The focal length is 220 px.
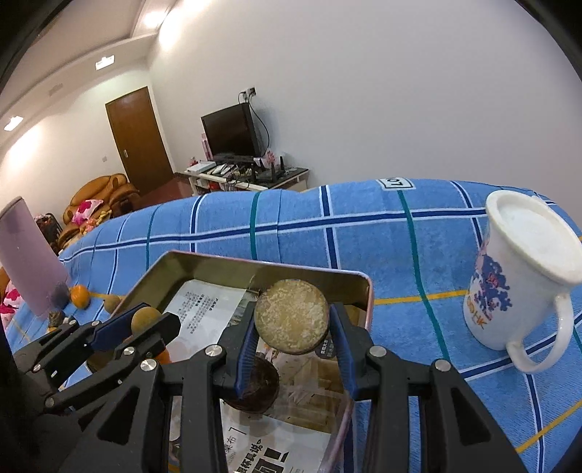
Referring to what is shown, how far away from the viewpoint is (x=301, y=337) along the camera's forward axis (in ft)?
0.308

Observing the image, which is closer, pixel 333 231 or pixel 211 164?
pixel 333 231

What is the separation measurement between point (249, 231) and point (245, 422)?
173 millimetres

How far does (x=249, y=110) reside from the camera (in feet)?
4.445

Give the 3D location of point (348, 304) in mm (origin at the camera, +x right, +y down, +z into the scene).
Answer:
(44, 43, 172)

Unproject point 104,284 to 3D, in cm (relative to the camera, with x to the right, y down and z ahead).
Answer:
(-28.9, 5.2, 24.8)

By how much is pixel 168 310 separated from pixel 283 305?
16.5 centimetres

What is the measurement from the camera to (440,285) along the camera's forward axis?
0.570 ft

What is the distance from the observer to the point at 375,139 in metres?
1.014

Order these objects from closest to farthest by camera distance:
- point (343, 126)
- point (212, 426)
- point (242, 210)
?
point (212, 426) → point (242, 210) → point (343, 126)

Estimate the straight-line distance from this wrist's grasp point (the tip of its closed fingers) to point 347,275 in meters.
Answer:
0.045

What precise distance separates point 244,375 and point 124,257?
0.297 meters

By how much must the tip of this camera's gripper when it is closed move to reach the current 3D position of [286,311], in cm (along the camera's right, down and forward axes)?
(-0.4, -0.8, -2.9)

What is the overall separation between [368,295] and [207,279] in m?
0.162

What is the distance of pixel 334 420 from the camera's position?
0.109 metres

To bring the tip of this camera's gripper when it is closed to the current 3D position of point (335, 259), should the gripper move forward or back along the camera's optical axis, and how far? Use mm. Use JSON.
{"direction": "forward", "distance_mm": 72}

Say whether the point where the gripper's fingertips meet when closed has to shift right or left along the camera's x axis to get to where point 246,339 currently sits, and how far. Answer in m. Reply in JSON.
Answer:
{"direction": "left", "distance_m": 0.021}

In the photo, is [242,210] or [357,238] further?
[242,210]

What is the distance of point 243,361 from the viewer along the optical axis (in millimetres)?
76

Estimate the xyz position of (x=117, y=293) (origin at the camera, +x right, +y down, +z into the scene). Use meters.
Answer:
(-0.244, 0.060, 0.235)

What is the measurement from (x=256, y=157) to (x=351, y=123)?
781 millimetres

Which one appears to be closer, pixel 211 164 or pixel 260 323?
pixel 260 323

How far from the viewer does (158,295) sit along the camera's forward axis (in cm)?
20.1

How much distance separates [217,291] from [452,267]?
23.5 cm

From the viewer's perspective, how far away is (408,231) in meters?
0.188

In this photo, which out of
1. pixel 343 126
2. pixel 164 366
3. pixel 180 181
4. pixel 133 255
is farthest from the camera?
pixel 180 181

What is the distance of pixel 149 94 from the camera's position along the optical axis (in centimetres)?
277.6
